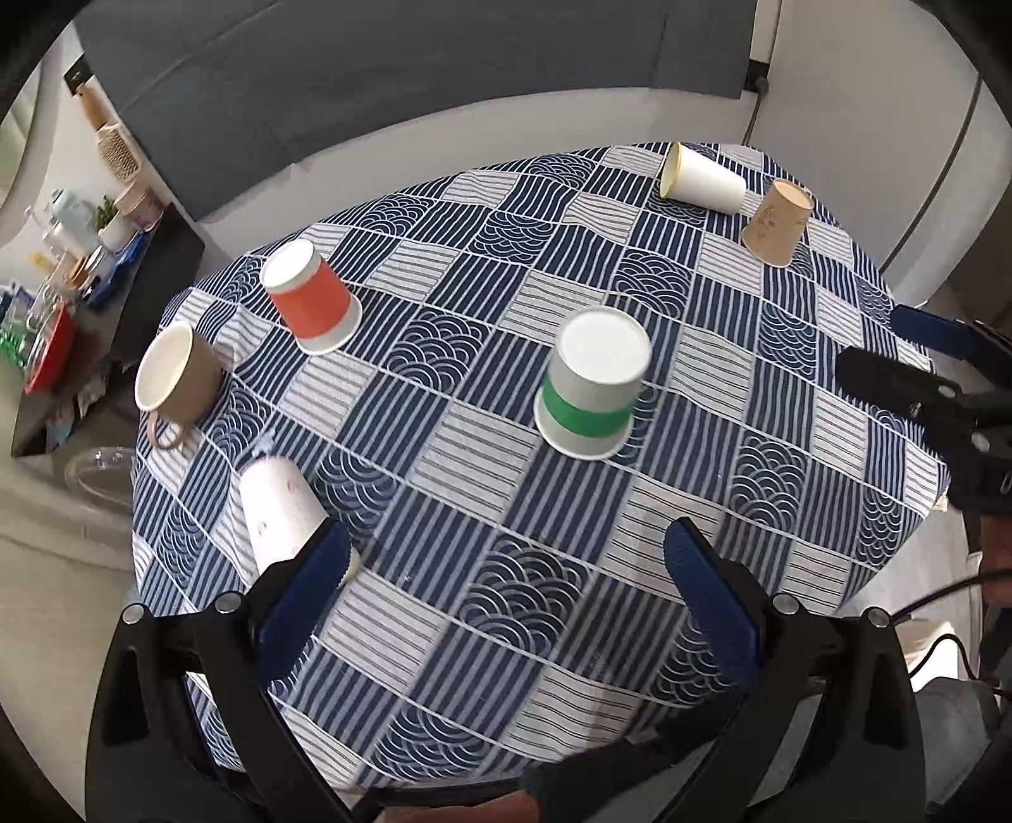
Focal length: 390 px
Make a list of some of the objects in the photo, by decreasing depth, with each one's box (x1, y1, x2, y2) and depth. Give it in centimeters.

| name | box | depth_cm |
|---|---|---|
| white paper cup | [660, 142, 746, 214] | 32.9 |
| brown paper cup | [741, 180, 813, 267] | 30.1 |
| white and red cup | [259, 239, 362, 355] | 28.2 |
| white paper cup | [240, 456, 360, 584] | 21.7 |
| white and green cup | [534, 306, 651, 460] | 21.4 |

